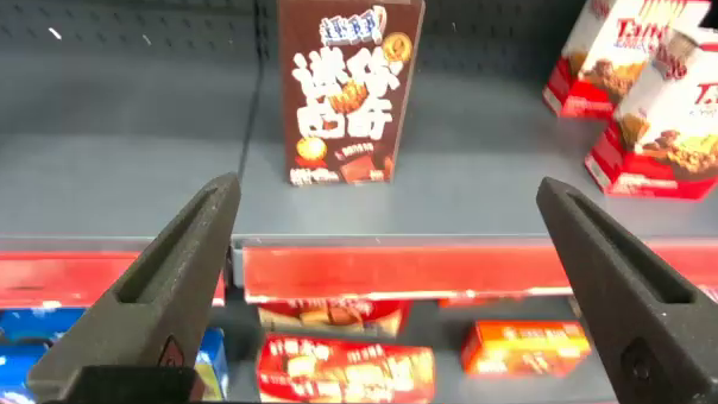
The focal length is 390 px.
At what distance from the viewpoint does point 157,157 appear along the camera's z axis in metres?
0.328

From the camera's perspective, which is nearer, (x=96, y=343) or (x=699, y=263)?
(x=96, y=343)

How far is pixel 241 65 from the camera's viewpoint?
0.451 m

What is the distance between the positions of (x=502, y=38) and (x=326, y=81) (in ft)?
1.029

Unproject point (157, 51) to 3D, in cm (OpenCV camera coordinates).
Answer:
(-23.3, -17.4, 44.8)

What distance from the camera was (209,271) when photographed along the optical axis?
0.098 m

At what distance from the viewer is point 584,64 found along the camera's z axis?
15.82 inches

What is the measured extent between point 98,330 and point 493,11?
19.39 inches

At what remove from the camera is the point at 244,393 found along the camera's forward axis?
56.7cm

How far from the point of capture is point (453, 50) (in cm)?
47.3

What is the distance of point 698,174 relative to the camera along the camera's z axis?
1.080ft

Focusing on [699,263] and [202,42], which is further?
[202,42]

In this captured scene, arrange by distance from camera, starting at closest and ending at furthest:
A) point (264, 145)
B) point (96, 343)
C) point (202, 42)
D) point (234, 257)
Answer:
point (96, 343), point (234, 257), point (264, 145), point (202, 42)

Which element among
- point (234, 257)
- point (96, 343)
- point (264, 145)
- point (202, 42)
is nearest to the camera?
point (96, 343)

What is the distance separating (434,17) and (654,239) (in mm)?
320

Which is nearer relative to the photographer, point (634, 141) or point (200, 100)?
point (634, 141)

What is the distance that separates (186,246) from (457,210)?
0.253 m

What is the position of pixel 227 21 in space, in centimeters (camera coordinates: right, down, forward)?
(-14.6, -20.1, 43.1)

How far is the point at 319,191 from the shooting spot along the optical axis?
313 millimetres

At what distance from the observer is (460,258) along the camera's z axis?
28.9cm

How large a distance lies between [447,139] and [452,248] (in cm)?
13.9

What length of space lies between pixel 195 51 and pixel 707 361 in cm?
50.2

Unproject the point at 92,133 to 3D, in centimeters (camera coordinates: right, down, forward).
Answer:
(-23.5, -6.0, 34.3)
